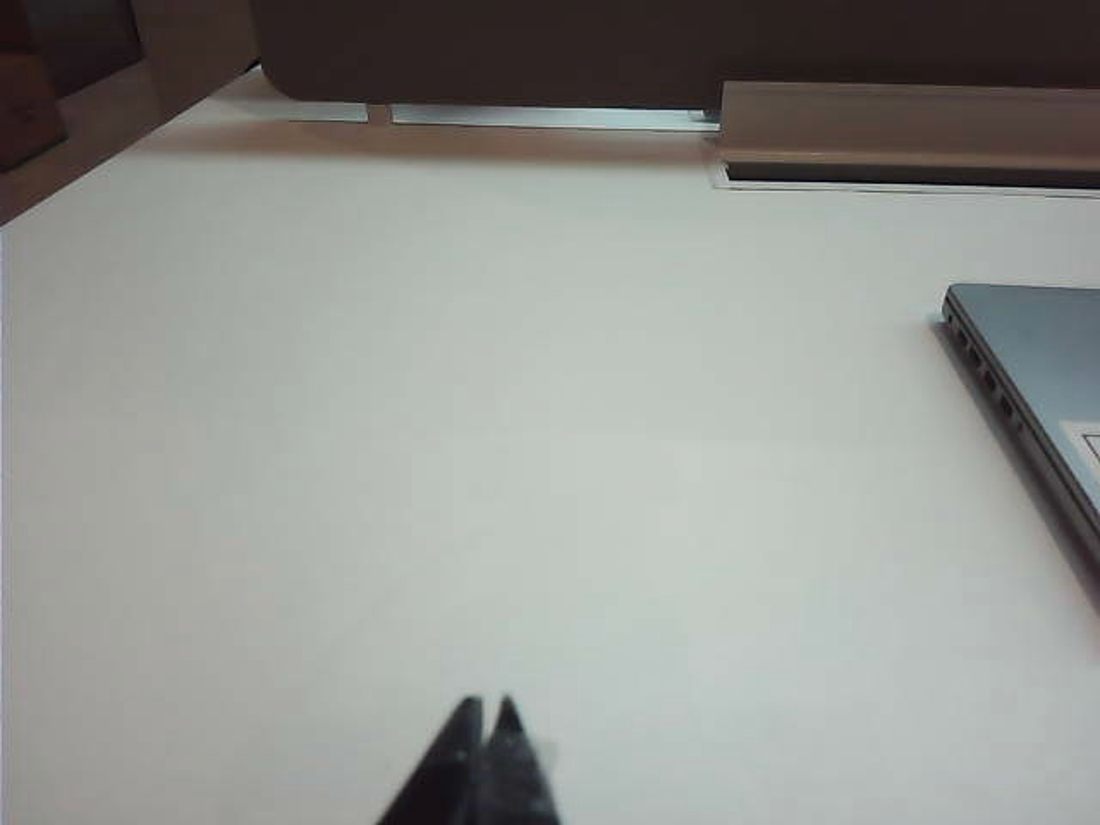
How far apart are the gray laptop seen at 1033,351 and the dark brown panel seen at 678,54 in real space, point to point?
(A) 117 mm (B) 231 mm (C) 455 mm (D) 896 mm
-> C
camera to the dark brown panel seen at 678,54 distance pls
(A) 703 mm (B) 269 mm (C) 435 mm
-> A
